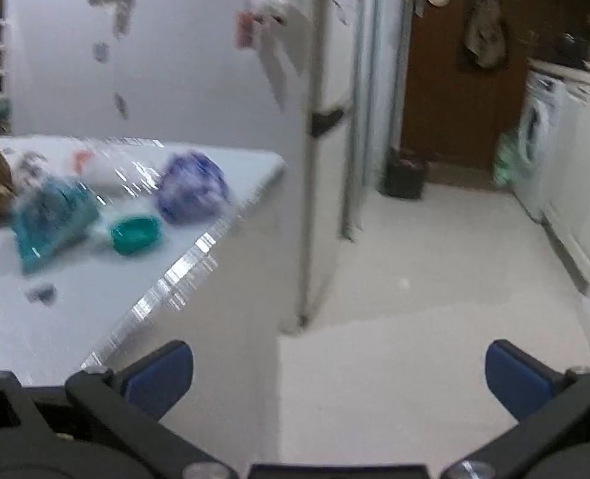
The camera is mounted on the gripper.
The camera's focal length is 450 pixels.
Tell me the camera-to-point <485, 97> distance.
2.90 m
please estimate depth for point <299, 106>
1.17 m
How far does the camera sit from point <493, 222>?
2.36 m
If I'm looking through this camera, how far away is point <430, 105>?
3.02 m
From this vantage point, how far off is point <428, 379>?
1.29 m
